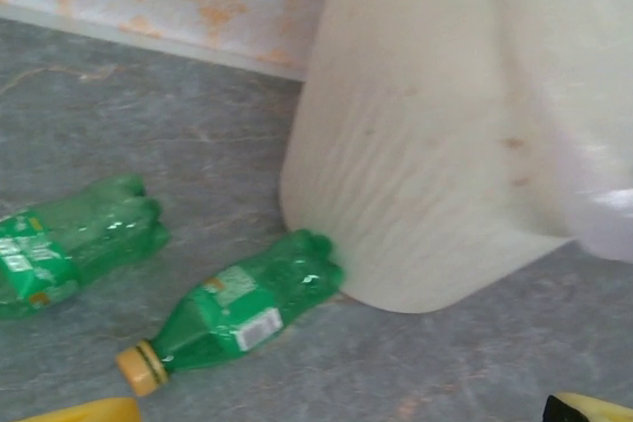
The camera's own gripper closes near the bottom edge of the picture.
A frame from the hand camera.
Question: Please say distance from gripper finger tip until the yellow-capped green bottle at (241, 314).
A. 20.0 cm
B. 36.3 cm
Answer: A

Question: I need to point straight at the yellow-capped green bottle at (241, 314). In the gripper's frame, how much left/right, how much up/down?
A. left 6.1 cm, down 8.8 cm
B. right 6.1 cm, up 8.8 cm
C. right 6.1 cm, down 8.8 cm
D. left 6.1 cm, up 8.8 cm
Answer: A

